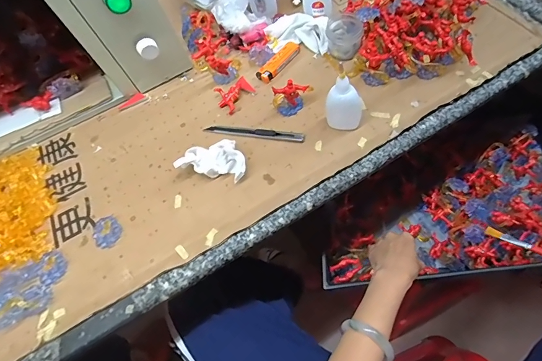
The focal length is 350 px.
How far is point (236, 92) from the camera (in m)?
0.50
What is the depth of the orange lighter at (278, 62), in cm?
52.8
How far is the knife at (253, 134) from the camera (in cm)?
46.4
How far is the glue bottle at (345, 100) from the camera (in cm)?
42.6
